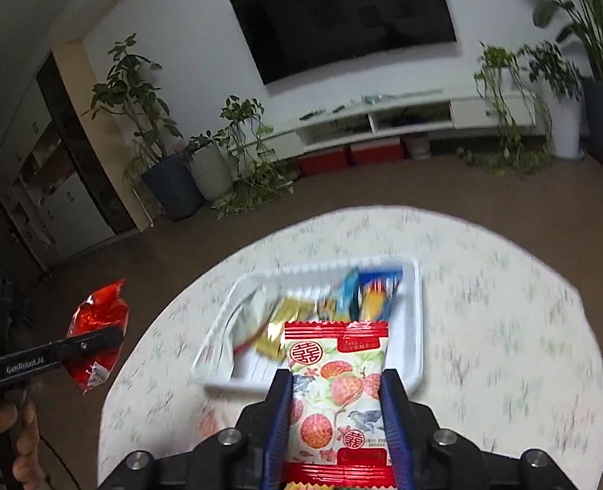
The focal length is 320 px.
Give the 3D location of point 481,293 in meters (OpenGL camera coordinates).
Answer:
(0.217, -0.053, -0.333)

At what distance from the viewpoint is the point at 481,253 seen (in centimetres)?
38.7

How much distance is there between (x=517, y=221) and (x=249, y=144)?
1734 millimetres

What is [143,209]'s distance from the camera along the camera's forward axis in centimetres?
292.0

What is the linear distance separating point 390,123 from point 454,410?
2.019m

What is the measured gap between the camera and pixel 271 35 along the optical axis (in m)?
1.885

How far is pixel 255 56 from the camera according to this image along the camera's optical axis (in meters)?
2.000

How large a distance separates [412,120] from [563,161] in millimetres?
1028

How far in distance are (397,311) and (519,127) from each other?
5.869 ft

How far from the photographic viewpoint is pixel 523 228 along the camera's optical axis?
43.23 inches

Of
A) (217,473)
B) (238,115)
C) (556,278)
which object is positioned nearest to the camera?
(217,473)

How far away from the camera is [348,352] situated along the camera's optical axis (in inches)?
4.75

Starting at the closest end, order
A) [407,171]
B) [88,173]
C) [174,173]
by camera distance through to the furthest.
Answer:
[407,171]
[174,173]
[88,173]

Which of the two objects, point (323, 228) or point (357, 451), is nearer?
point (357, 451)

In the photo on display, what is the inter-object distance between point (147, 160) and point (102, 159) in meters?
0.555

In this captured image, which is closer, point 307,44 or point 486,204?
point 486,204

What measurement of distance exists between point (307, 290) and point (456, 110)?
1.687m

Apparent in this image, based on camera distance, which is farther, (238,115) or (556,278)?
(238,115)

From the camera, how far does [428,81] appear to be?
1.824 m

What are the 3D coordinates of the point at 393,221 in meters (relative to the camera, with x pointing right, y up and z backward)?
(0.157, 0.043, -0.528)

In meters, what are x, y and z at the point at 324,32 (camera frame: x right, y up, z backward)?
(0.109, 1.478, -1.803)

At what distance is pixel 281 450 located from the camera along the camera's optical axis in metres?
0.086

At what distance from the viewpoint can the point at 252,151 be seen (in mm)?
2153
